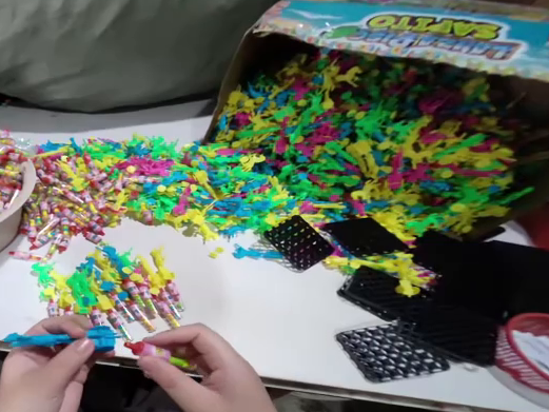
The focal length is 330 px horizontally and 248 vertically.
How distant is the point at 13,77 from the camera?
62.7 cm

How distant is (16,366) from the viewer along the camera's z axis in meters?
0.151

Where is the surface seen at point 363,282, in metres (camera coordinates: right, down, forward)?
(0.125, 0.153, 0.593)

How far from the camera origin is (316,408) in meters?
0.971

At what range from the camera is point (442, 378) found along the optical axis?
0.507 meters

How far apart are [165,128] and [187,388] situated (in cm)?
78.9

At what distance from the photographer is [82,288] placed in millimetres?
375

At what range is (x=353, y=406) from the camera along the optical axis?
3.232ft

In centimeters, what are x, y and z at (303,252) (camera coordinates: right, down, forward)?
(4.4, 9.6, 59.9)

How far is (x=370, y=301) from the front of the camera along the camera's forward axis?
572 millimetres

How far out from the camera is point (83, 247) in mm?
446

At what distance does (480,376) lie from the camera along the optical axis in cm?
53.9

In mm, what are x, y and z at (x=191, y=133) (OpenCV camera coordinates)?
(-184, -226, 852)
